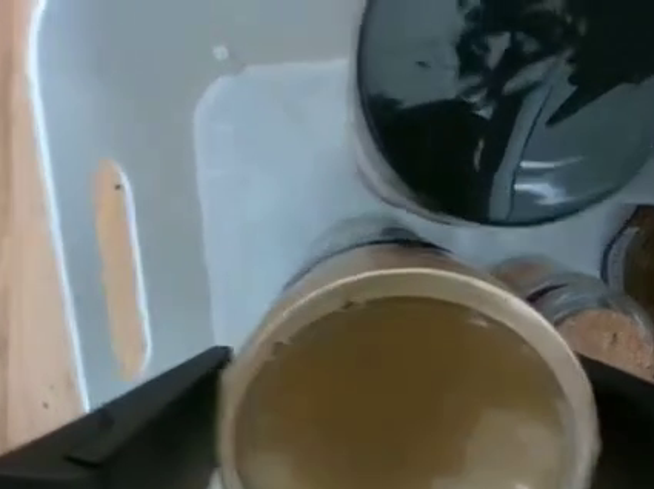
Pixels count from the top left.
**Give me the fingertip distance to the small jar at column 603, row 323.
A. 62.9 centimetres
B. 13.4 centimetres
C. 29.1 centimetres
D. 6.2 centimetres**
D. 6.2 centimetres

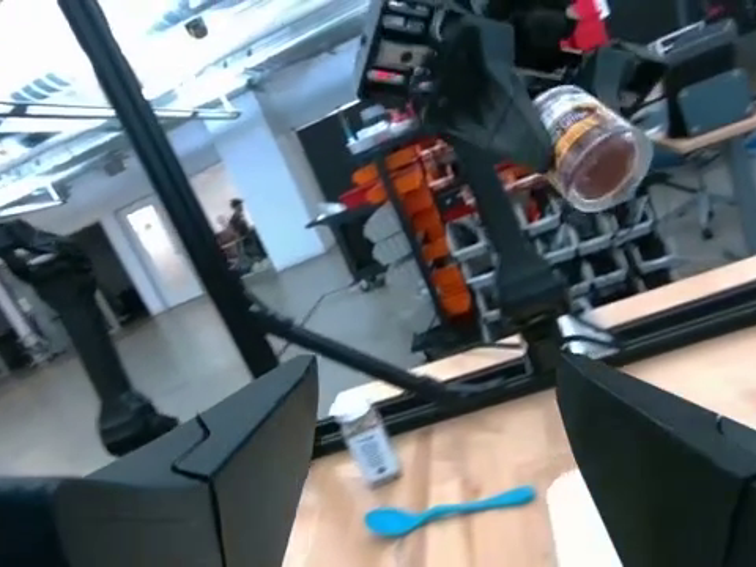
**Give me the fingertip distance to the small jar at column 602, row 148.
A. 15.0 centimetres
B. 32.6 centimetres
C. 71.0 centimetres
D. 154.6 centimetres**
A. 15.0 centimetres

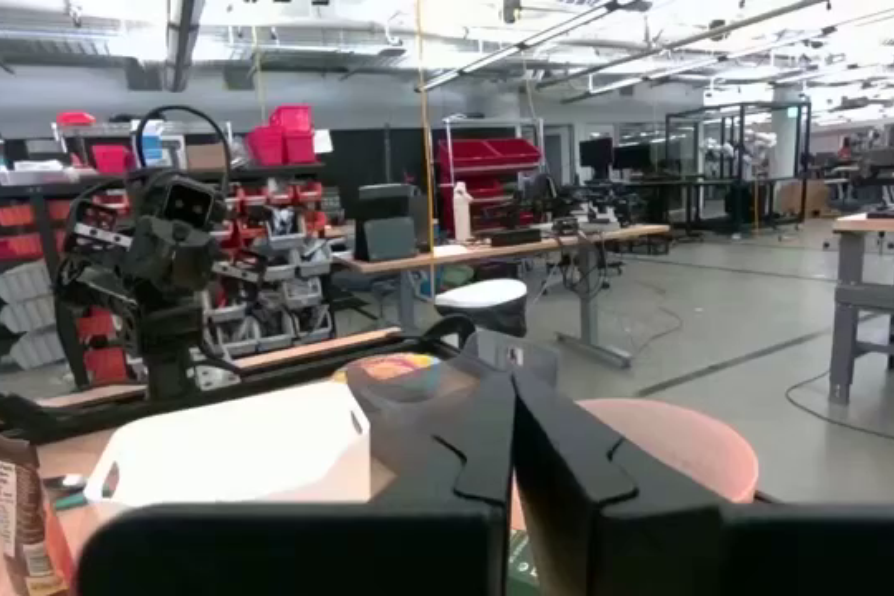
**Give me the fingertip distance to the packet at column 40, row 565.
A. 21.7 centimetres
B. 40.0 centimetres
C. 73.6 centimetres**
B. 40.0 centimetres

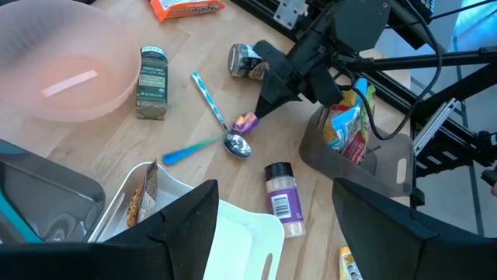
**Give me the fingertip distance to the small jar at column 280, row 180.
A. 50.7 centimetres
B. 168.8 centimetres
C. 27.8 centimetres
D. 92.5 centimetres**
C. 27.8 centimetres

